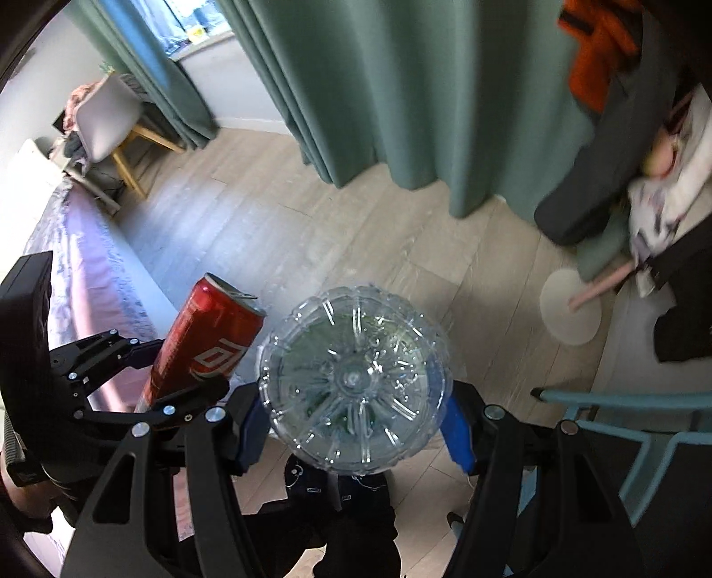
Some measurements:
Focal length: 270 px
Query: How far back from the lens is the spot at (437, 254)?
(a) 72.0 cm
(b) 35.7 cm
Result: (a) 72.0 cm
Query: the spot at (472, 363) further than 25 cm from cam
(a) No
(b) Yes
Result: (b) Yes
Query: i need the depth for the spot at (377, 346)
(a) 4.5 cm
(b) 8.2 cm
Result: (b) 8.2 cm
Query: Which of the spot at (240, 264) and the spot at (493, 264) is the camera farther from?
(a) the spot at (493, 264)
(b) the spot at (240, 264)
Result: (b) the spot at (240, 264)
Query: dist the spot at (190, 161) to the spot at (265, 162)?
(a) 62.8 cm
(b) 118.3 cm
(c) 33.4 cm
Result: (a) 62.8 cm
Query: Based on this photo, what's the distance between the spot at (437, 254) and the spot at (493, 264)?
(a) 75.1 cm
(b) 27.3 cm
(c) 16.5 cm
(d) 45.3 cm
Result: (c) 16.5 cm
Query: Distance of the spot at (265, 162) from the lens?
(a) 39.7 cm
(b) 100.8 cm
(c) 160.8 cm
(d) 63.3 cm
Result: (b) 100.8 cm
